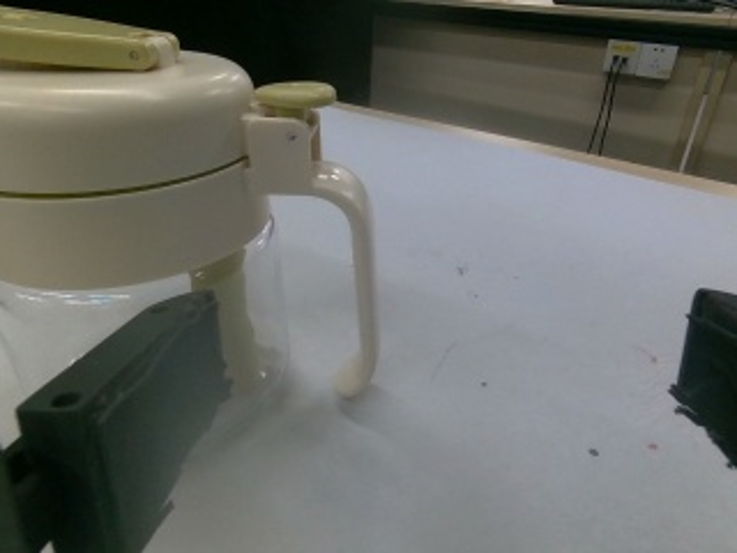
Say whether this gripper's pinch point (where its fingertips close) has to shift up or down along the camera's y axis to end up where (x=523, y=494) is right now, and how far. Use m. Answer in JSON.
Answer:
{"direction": "down", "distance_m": 0.062}

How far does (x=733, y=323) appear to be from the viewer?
75 mm

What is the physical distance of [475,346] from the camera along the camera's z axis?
0.21 m

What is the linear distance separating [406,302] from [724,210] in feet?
0.85

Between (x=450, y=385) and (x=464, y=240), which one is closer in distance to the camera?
(x=450, y=385)

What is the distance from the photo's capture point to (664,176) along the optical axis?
1.492 ft

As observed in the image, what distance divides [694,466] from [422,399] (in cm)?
9.5

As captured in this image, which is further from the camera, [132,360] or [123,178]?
[123,178]

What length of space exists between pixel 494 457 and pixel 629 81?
1.40 meters

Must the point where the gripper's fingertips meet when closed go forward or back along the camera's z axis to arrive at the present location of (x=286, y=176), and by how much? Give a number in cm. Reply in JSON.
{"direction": "forward", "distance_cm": 2.7}

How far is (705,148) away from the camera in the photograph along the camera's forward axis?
1251mm

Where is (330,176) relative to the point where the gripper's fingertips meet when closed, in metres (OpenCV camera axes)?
(-0.027, -0.034, 0.029)

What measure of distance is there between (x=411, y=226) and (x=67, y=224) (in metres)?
0.22

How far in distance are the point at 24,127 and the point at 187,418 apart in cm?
7.8

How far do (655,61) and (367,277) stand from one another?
1.38 metres

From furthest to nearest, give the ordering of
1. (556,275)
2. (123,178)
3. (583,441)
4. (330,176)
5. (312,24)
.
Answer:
(312,24) > (556,275) > (583,441) > (330,176) > (123,178)

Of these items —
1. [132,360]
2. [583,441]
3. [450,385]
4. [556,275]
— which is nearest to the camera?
[132,360]

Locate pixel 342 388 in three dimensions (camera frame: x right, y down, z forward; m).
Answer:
(-0.010, 0.043, 0.192)

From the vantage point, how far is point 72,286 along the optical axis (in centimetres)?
12.6

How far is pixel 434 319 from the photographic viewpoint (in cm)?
23.2

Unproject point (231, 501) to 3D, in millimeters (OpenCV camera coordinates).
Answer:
(-41, 68, 155)

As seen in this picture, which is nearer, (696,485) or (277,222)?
(696,485)

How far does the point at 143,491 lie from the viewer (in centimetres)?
6.5

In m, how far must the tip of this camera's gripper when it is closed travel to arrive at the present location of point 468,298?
0.14

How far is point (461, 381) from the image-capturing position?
0.644ft

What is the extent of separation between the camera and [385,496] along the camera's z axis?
15.4 cm

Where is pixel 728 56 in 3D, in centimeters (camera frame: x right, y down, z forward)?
(87.0, -53.1, 113.7)
